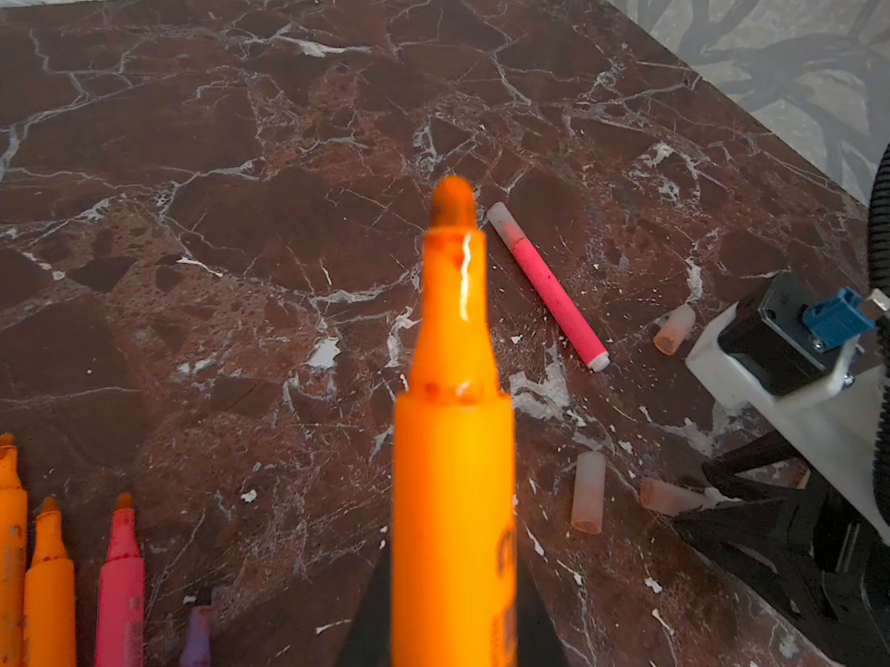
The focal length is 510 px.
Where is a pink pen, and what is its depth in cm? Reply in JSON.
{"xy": [583, 338], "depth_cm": 32.6}
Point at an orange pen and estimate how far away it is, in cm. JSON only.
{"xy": [451, 414], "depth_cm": 6.2}
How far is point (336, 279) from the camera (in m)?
0.321
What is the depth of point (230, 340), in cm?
28.1
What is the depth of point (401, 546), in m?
0.064
